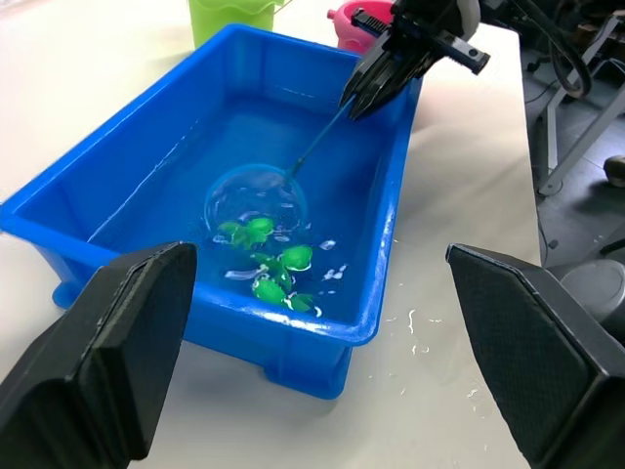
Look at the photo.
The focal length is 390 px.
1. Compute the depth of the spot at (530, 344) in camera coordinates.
about 2.7 inches
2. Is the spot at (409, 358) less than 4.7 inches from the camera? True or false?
false
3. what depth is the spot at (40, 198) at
about 8.0 inches
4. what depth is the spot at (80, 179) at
about 8.8 inches
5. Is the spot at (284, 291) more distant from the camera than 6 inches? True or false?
true
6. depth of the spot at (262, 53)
about 14.7 inches
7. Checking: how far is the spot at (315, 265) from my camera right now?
about 10.3 inches
